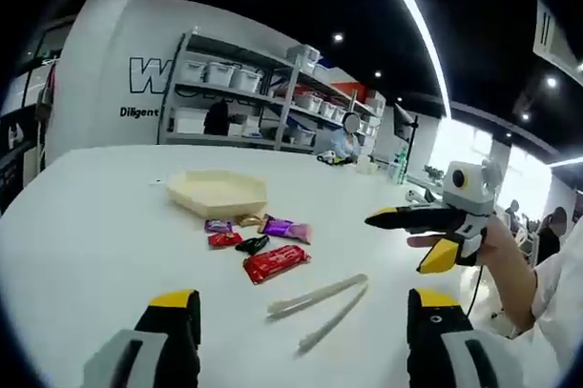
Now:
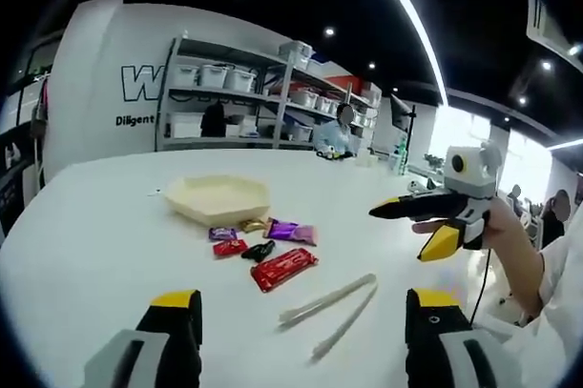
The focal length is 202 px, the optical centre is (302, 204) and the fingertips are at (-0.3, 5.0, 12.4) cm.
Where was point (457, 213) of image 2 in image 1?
[456, 227]
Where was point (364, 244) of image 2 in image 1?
[357, 248]
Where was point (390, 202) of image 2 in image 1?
[387, 212]
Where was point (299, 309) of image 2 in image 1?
[288, 302]
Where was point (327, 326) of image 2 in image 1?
[316, 321]
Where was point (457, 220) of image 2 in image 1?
[456, 234]
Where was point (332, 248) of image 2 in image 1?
[326, 247]
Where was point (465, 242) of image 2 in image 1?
[462, 257]
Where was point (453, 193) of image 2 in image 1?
[452, 208]
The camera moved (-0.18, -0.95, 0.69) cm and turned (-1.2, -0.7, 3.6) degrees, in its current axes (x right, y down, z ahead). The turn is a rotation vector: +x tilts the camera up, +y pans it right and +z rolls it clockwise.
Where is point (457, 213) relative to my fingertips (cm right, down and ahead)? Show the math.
Same point in image 1: (456, 227)
Lens distortion: too large to triangulate
Depth by eye ≈ 21.6 cm
Right of the camera ≈ 21.1 cm
Down from the camera ≈ 1.2 cm
Offset = (right, down, depth) - fingertips = (21.1, 1.2, 21.6) - (-0.3, 5.0, 12.4) = (21.4, -3.8, 9.2) cm
Would closing now pinch that exact spot? no
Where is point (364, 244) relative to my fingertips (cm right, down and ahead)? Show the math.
Same point in image 1: (357, 248)
Lens distortion: small
Corrected for the turn = (357, 248) rotated by (1.2, 0.7, -3.6) degrees = (362, 240)
Shift in y = 240 - 244 = -4 px, too small to triangulate
Depth by eye ≈ 34.1 cm
Right of the camera ≈ 10.8 cm
Down from the camera ≈ 7.2 cm
Offset = (right, down, depth) - fingertips = (10.8, 7.2, 34.1) - (-0.3, 5.0, 12.4) = (11.1, 2.2, 21.7) cm
Would closing now pinch that exact spot? no
